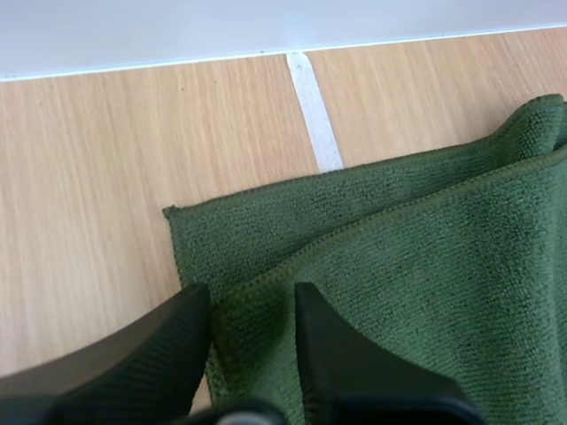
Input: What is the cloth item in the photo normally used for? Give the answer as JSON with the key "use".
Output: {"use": "drying or wiping things"}
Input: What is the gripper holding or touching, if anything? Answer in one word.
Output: Towel
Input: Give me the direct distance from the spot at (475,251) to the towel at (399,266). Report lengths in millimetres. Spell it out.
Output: thirty-four millimetres
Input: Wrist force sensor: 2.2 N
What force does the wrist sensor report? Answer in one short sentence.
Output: The wrist sensor reports a force of 2.2 N.
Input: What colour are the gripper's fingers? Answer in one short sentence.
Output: The gripper's fingers are black.
